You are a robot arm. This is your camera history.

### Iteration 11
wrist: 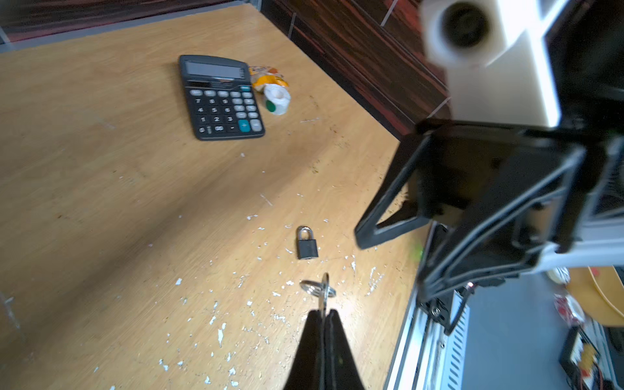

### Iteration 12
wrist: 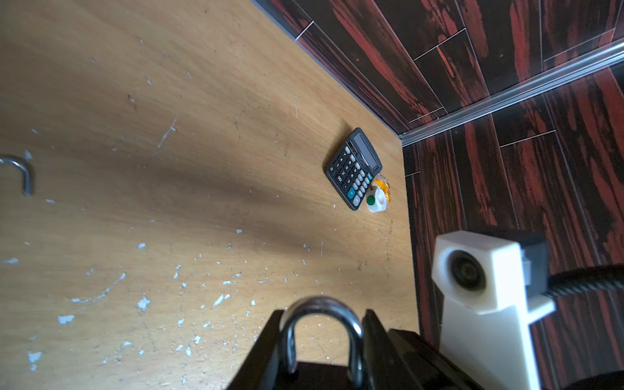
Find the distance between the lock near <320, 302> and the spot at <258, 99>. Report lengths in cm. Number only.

35.6

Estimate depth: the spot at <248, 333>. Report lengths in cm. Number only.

28.1

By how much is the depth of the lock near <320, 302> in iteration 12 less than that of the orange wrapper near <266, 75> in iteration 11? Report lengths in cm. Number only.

36.6

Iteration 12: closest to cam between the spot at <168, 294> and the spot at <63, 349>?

spot at <63, 349>

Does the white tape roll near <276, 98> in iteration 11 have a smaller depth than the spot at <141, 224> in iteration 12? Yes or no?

No.

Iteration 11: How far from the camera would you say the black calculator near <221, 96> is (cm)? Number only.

39.1

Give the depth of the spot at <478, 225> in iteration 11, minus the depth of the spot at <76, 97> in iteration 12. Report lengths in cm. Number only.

-11.2

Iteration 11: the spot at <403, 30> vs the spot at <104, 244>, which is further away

spot at <403, 30>

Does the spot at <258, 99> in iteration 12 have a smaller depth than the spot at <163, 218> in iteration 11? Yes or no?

No.

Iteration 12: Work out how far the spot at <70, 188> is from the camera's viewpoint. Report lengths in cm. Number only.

19.5

